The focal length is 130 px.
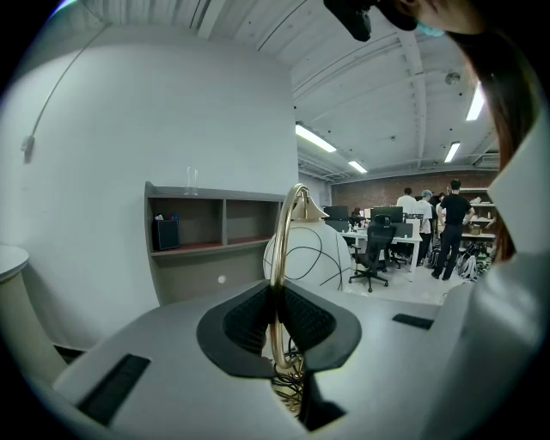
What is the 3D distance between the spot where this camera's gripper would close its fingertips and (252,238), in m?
0.578

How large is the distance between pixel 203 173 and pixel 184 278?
1.654ft

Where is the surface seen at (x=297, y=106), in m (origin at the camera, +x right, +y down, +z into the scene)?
(0.344, -1.662, 1.546)

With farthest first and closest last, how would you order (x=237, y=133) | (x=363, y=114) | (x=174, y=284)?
1. (x=363, y=114)
2. (x=237, y=133)
3. (x=174, y=284)

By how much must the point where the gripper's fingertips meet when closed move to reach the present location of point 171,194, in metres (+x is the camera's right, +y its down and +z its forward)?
(-0.366, -0.137, 0.269)

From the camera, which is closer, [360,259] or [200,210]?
[200,210]

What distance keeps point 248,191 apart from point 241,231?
0.226m

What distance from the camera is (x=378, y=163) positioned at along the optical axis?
3424 millimetres

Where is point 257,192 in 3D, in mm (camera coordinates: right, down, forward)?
(-98, -148, 735)

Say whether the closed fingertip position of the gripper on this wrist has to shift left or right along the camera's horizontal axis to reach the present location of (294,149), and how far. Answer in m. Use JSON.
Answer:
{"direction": "right", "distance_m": 0.147}

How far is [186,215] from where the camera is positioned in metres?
0.511

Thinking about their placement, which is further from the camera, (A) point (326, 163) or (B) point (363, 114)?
(A) point (326, 163)

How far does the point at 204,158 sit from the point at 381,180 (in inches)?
212.76

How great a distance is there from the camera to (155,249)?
37.0 cm

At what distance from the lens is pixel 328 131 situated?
2172mm

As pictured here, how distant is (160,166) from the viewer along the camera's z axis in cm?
43.9

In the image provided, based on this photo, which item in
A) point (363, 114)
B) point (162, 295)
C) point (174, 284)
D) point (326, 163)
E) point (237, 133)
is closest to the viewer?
point (162, 295)

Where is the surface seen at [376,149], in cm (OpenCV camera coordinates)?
(260.3, -177.0, 255.9)

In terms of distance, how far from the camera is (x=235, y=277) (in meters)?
0.663

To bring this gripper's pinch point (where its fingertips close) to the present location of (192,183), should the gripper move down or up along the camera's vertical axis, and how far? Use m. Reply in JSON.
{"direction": "up", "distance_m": 0.214}

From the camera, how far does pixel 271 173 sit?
79.8 centimetres

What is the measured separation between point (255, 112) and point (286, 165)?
425 mm

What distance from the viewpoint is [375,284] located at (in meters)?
1.611

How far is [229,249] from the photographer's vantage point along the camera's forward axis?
625mm

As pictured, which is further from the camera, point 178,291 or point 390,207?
point 390,207

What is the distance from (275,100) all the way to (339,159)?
322.9 centimetres

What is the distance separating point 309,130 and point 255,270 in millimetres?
1917
